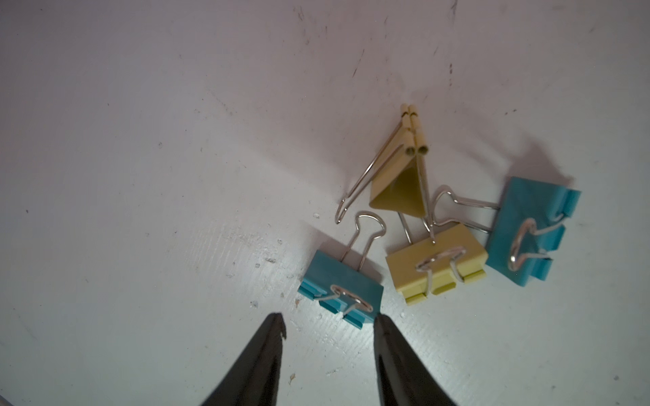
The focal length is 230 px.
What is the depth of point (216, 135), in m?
0.160
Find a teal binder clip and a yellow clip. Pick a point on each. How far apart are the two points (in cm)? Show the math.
Teal binder clip: pixel (538, 205), depth ≈ 12.0 cm
Yellow clip: pixel (411, 281), depth ≈ 12.9 cm
Offset across the image ≈ 7.5 cm
Depth offset = 12.9 - 12.0 = 0.9 cm
Distance = sqrt(offset across the image^2 + depth offset^2) = sqrt(7.5^2 + 0.9^2) = 7.6 cm
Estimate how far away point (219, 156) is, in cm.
16.2
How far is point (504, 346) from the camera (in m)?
0.149
